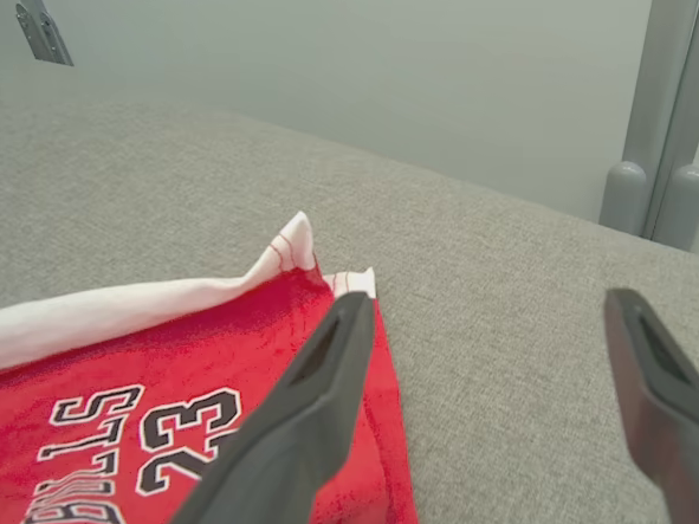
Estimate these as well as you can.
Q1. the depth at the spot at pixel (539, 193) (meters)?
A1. The spot at pixel (539, 193) sits about 0.608 meters away.

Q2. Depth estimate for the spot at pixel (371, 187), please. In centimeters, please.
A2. Around 32.9 centimeters.

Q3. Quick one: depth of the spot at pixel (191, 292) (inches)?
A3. Maybe 8.8 inches.

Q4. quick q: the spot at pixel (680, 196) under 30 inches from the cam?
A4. yes

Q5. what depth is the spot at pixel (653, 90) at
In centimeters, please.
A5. It's about 47.6 centimeters away.

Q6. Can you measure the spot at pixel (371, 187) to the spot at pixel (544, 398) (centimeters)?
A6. Approximately 16.3 centimeters.

